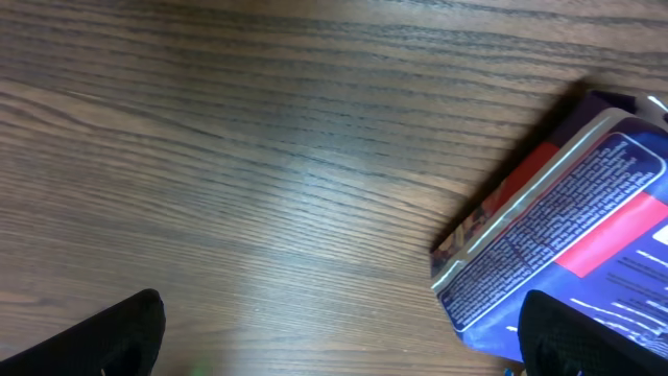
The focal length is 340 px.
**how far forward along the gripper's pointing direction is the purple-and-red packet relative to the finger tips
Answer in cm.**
3.5

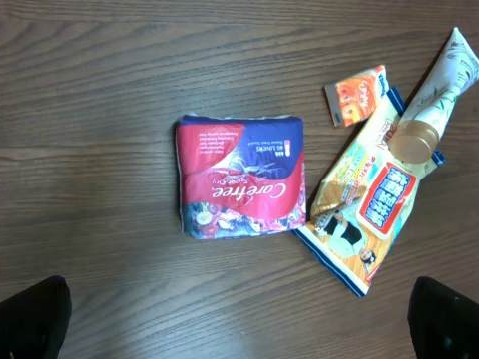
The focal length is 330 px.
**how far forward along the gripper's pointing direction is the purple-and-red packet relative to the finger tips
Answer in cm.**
22.6

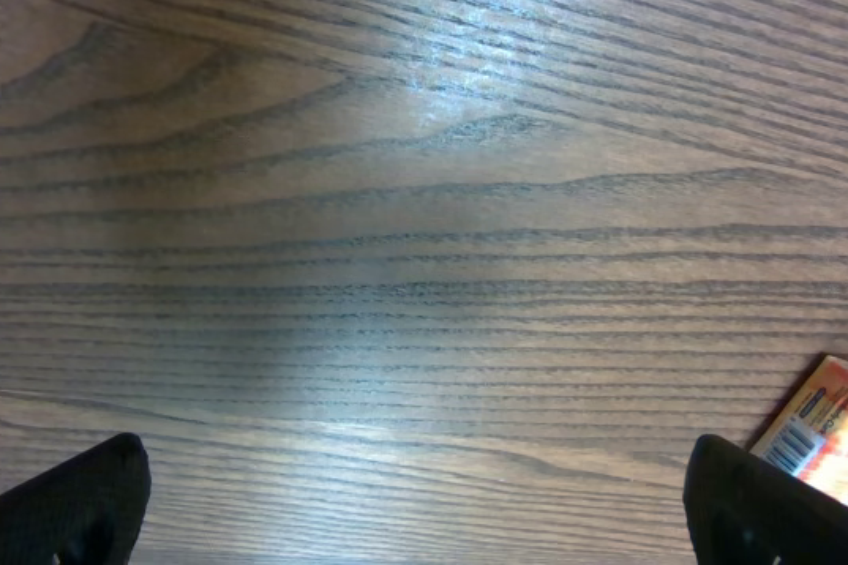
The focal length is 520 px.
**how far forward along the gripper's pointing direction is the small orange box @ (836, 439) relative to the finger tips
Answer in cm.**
7.7

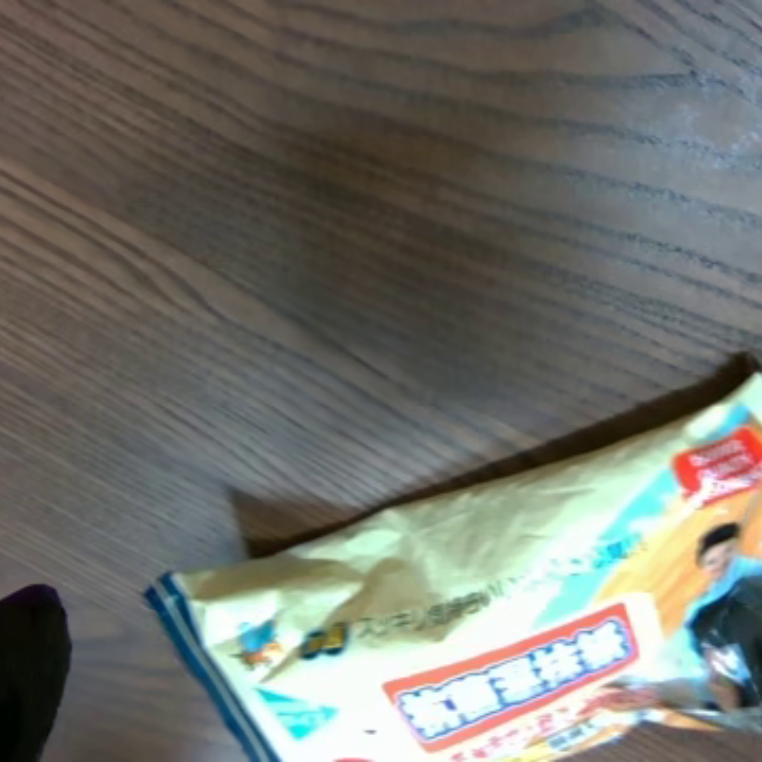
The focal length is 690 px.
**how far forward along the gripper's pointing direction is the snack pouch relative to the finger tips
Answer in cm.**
10.0

